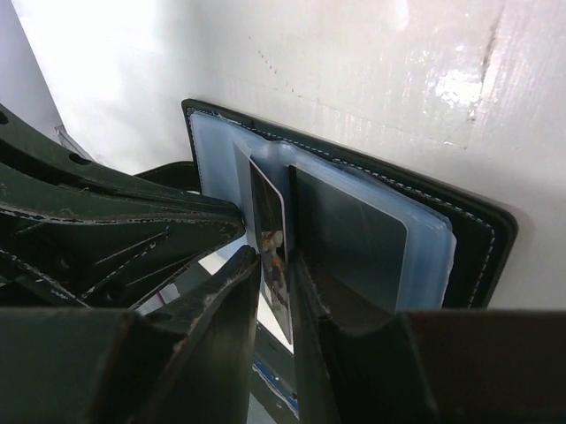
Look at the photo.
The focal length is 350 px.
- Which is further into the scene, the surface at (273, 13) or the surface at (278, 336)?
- the surface at (278, 336)
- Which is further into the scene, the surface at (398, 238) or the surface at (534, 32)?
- the surface at (398, 238)
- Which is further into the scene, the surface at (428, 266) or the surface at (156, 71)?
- the surface at (156, 71)
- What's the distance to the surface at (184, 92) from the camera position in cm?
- 18.4 cm
